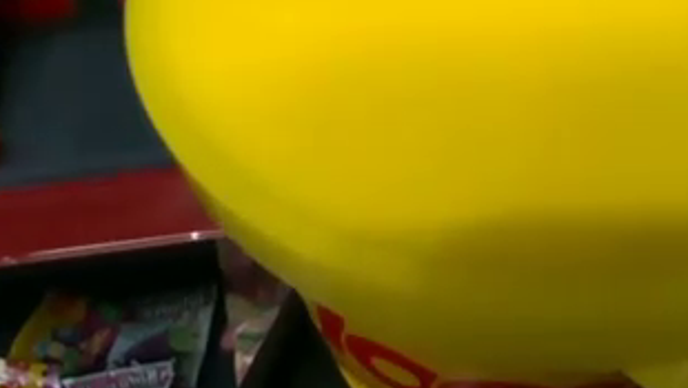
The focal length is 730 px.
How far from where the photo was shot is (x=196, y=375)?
0.76 metres

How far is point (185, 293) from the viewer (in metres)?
0.85

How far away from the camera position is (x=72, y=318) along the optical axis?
2.796 feet

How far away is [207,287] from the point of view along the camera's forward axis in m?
0.85

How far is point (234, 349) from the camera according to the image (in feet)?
2.48

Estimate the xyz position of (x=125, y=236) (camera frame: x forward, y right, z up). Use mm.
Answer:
(372, -103, -21)

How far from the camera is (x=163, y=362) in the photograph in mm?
751

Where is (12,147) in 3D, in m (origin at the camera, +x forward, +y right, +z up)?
(0.403, -0.166, 0.023)

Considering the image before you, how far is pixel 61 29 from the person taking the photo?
49.6 cm

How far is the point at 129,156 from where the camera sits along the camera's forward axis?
371mm

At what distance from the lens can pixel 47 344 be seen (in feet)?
2.70
